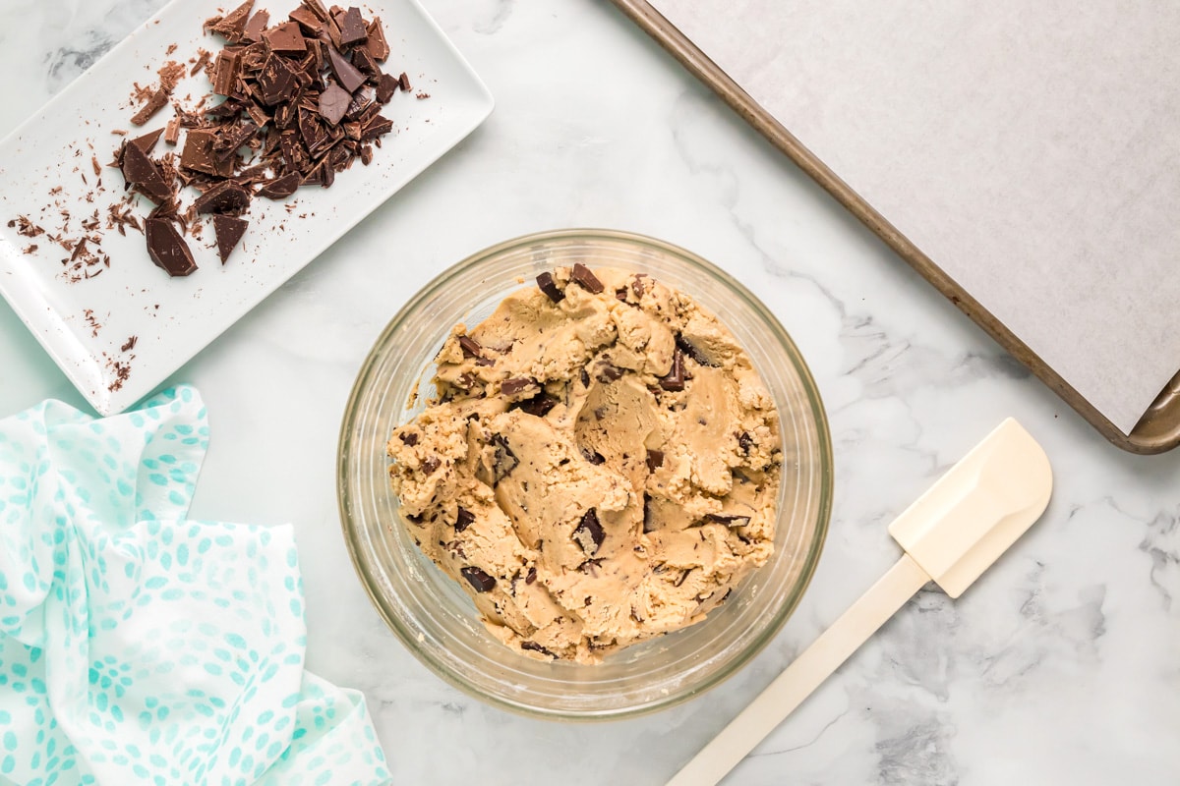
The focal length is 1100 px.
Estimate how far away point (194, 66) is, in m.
0.607
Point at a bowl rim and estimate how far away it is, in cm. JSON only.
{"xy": [739, 655], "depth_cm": 54.8}
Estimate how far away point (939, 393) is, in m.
0.609
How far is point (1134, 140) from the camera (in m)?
0.594
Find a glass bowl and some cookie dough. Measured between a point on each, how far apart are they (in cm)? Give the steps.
Glass bowl: pixel (453, 612), depth ≈ 57.0 cm
Cookie dough: pixel (594, 463), depth ≈ 54.9 cm
Gap across the image ≈ 10.7 cm
Depth gap = 57.0 - 54.9 = 2.1 cm
Straight-line distance = √(gap across the image² + depth gap²) = √(10.7² + 2.1²) = 10.9 cm
